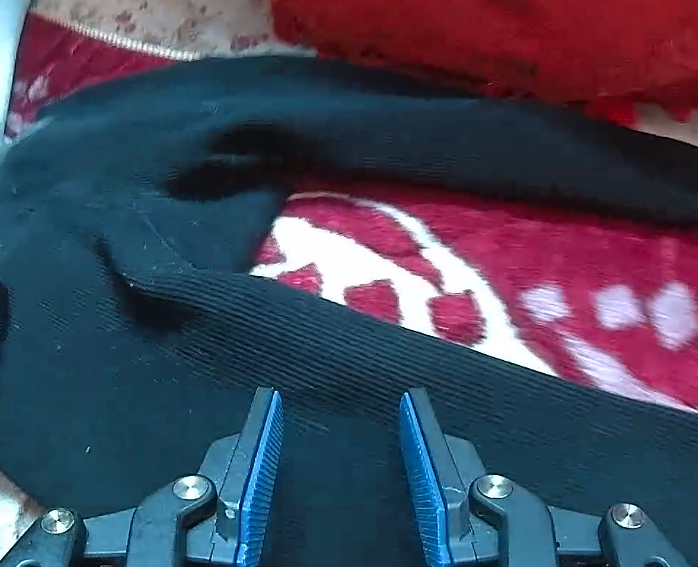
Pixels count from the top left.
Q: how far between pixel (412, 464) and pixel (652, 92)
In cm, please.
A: Around 29.8 cm, point to point.
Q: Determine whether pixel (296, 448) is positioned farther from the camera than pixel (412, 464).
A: yes
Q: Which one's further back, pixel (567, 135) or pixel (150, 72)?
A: Pixel (150, 72).
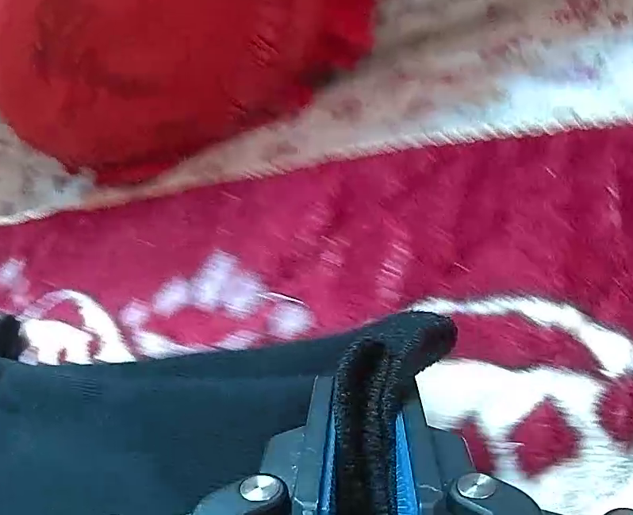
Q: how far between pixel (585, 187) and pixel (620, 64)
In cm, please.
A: Around 13.5 cm, point to point.
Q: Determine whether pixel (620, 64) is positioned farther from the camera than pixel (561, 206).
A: yes
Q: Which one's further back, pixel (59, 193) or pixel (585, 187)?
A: Pixel (59, 193).
